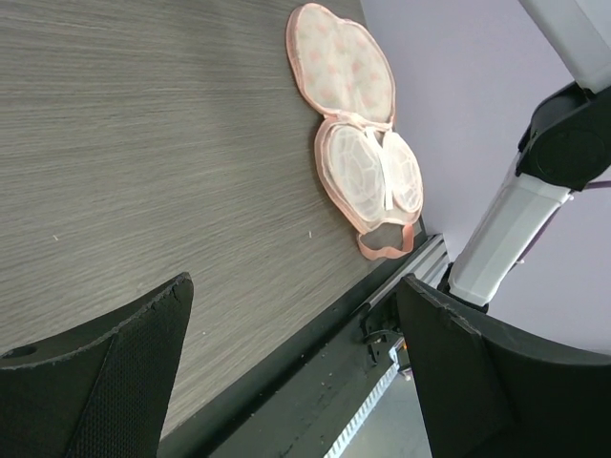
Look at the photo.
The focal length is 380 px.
the bra seen at <368, 169> lateral offset from jaws (inches; use signs: + is right)	3.9
the bra seen at <368, 169> distance along gripper axis (inches)	13.7
